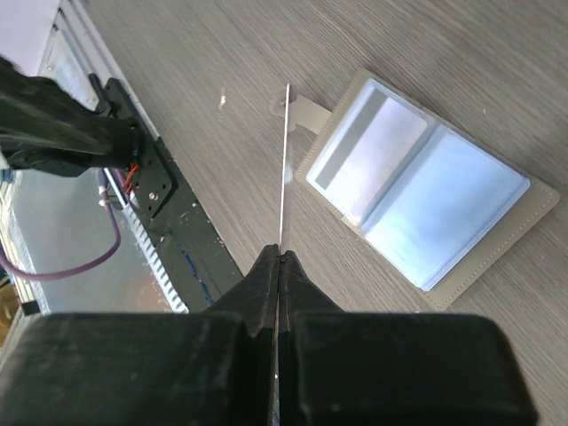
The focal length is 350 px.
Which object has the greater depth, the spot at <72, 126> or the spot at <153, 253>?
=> the spot at <153, 253>
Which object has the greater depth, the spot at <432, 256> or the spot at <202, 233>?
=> the spot at <202, 233>
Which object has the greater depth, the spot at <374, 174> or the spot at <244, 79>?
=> the spot at <244, 79>
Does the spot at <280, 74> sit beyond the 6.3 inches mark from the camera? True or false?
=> true
